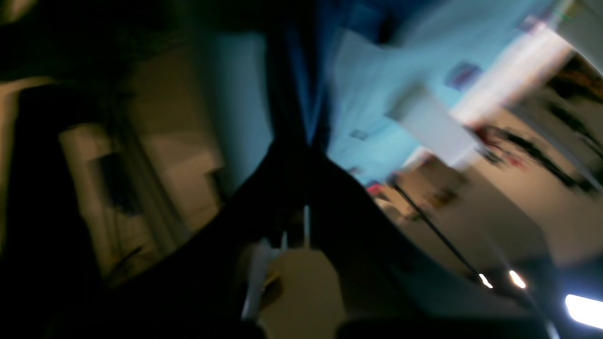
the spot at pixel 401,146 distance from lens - 68.3 centimeters.
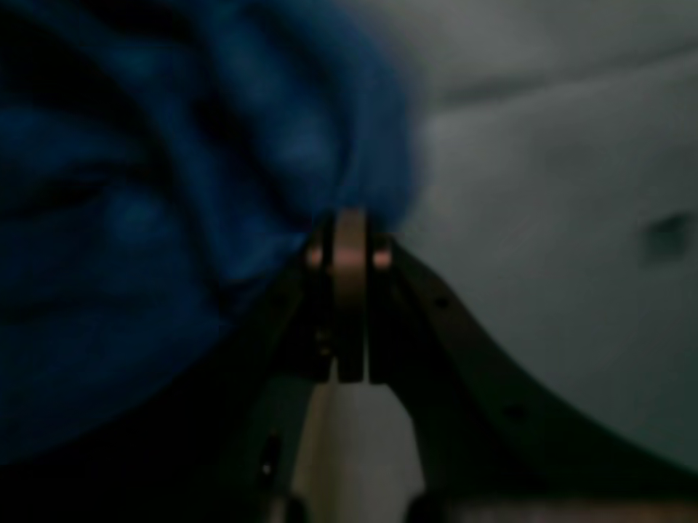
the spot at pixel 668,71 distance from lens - 16.0 centimeters.
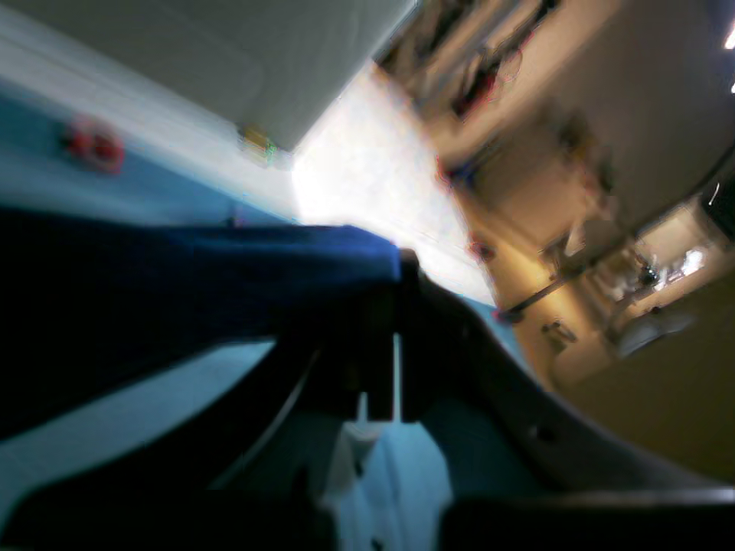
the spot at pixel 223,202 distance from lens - 54.9 centimeters.
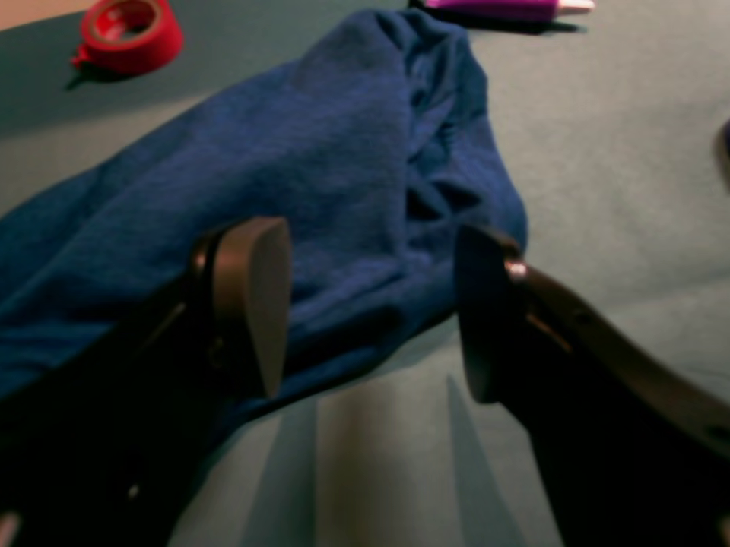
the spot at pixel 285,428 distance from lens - 15.0 centimeters.
